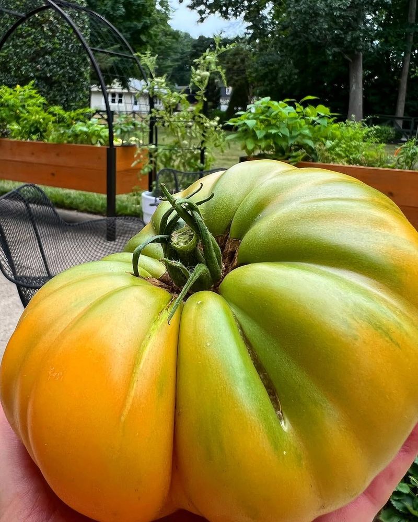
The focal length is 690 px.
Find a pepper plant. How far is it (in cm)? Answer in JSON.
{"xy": [281, 128], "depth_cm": 442.5}
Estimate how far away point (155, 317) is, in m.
2.521
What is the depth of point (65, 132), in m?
6.397
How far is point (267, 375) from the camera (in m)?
2.502
